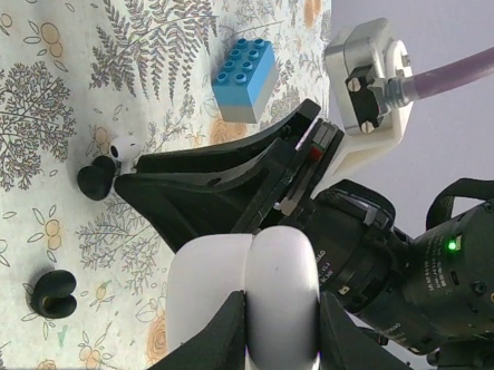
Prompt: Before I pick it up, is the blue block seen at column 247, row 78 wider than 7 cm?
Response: No

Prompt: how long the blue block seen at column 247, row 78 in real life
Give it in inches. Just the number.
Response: 3.0

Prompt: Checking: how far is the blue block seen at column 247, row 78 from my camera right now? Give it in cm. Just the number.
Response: 38.3

